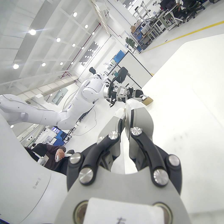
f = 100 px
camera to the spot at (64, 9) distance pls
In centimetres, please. About 327.2 centimetres.
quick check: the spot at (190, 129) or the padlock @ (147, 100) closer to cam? The spot at (190, 129).
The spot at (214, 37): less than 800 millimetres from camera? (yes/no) Yes.
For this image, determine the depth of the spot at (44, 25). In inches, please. About 124.3 inches.
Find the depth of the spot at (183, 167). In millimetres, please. About 196 millimetres.
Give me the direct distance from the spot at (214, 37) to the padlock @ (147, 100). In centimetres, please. About 37.6 centimetres.
